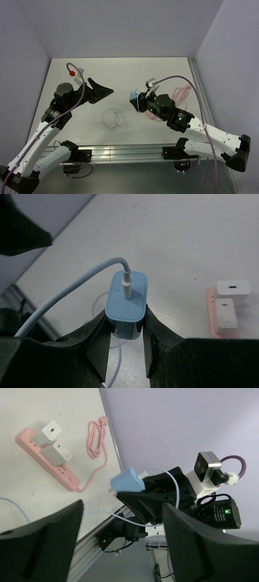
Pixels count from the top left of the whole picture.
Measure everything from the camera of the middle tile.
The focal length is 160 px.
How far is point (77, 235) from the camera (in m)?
0.650
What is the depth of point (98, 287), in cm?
50.2
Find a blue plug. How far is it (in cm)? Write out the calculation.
Position in the image: (126, 308)
Edges: (106, 302), (145, 306)
Size in pixels = √((145 - 106)² + (306 - 302)²) = 39 px
True size ≈ 2.7 cm
Distance from the camera = focal length × true size / size in pixels = 160 × 2.7 / 39 = 11.1 cm
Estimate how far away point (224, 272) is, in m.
0.398
